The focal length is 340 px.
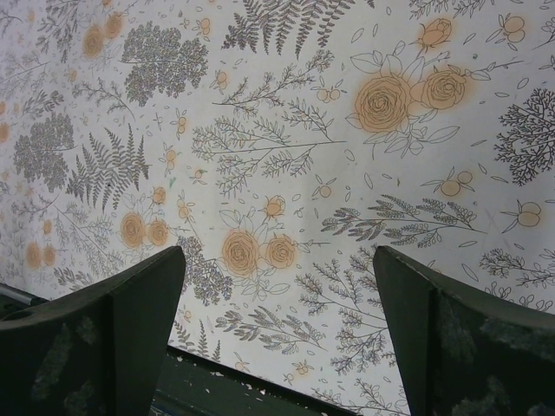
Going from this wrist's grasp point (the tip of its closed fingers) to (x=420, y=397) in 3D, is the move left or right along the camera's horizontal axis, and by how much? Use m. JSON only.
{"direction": "right", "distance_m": 0.044}

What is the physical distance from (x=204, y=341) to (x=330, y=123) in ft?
0.770

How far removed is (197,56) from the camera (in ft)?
1.083

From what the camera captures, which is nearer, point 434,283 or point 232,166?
point 434,283

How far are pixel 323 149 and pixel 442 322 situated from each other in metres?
0.198

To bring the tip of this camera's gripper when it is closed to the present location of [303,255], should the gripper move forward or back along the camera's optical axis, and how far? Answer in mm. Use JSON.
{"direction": "forward", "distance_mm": 129}

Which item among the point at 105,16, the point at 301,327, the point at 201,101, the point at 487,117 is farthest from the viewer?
the point at 105,16

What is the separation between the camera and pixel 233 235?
310 millimetres

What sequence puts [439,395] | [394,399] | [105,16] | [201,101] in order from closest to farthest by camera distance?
[439,395]
[394,399]
[201,101]
[105,16]

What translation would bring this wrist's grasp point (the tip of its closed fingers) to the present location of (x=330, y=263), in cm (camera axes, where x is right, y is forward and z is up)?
(4.1, 11.7, -2.2)

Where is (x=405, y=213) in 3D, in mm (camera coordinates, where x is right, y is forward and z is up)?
(88, 240, -1)

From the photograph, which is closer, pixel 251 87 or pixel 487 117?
pixel 487 117

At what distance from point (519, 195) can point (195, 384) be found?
12.56 inches

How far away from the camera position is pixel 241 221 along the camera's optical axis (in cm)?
30.6

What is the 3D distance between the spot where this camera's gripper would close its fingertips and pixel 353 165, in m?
0.133

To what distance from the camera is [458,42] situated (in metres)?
0.223

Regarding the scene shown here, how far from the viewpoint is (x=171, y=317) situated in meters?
0.134

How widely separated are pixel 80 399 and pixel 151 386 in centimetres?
4.1

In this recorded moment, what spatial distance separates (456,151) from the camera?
8.82 inches

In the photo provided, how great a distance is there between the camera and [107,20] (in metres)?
0.395

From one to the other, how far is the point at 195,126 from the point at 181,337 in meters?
0.212

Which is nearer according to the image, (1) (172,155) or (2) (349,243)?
(2) (349,243)

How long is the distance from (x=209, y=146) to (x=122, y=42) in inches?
7.16

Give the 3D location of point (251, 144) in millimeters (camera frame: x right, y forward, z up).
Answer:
(-27, 301, 60)

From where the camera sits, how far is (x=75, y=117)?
42.7 cm

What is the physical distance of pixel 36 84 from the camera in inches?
18.47

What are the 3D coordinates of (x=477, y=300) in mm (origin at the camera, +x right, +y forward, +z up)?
(49, 84, -22)
